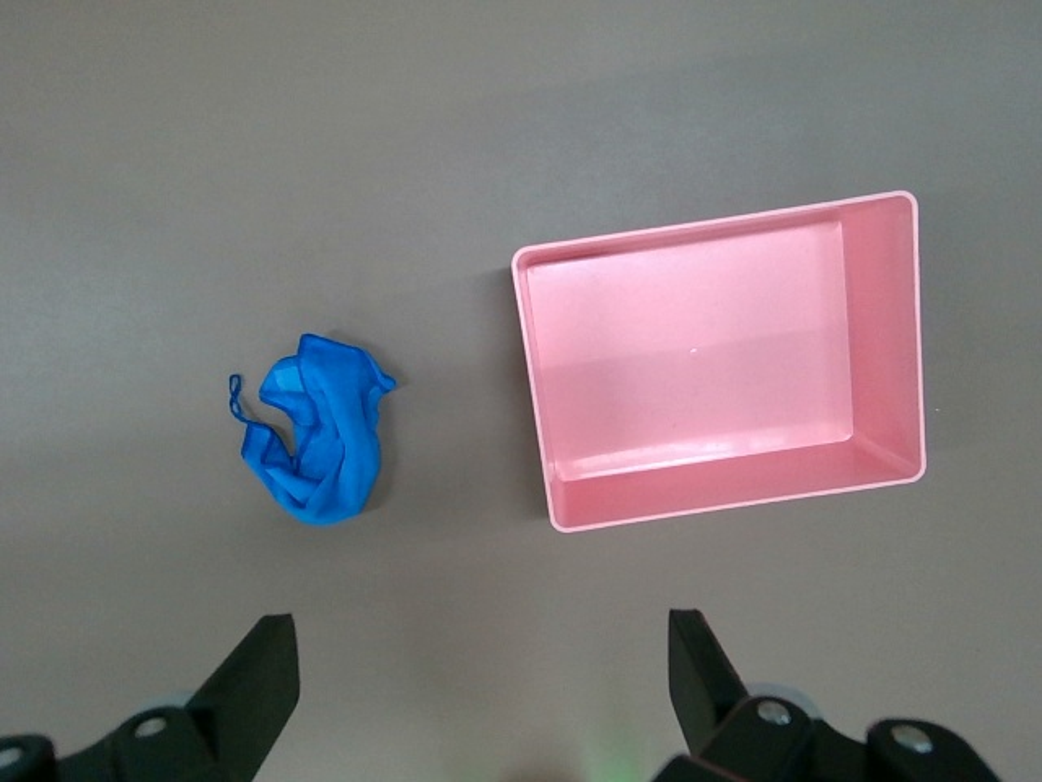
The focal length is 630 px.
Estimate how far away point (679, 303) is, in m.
0.597
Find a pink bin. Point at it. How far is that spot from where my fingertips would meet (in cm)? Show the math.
Where the fingertips would meet: pixel (483, 623), depth ≈ 16.4 cm
Pink bin: pixel (722, 362), depth ≈ 60.7 cm
Forward = object depth - fingertip depth = 60.7 - 16.4 = 44.3 cm
Right of the fingertips ≈ 20.1 cm
Down from the fingertips ≈ -9.0 cm
Straight-line distance = sqrt(forward^2 + right^2 + down^2) = sqrt(44.3^2 + 20.1^2 + (-9.0)^2) = 49.5 cm
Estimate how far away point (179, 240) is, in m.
0.593
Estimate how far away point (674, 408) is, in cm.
61.7
